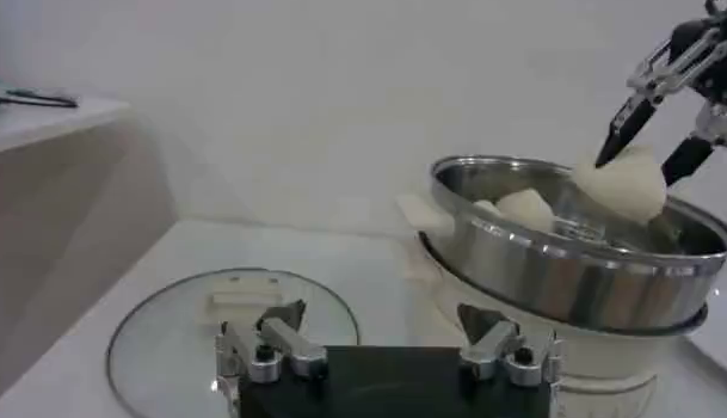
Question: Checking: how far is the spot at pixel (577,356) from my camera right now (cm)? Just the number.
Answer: 33.6

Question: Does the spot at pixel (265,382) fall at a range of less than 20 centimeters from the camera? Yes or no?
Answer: Yes.

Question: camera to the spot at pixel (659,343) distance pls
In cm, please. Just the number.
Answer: 33.2

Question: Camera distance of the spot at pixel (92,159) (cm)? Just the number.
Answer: 71.9

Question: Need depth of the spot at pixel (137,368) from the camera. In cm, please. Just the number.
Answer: 41.3

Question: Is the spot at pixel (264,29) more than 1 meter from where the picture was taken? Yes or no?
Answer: No.

